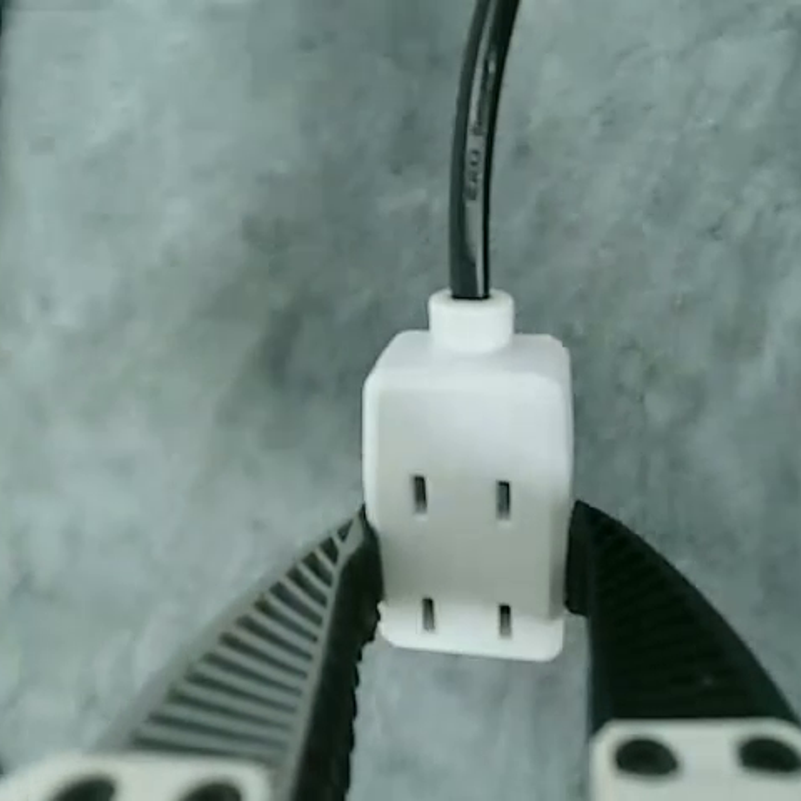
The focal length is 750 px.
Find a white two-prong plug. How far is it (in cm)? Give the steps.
Pixel: (469, 443)
Edge pixels: (468, 301), (468, 653)
Size in pixels = 653 − 301 = 352 px
Actual size ≈ 5.6 cm
Depth = focal length × actual size ÷ size in pixels = 750 × 5.6 ÷ 352 = 11.9 cm
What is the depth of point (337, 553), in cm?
11.2
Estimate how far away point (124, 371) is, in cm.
16.4
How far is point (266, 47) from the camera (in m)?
0.146
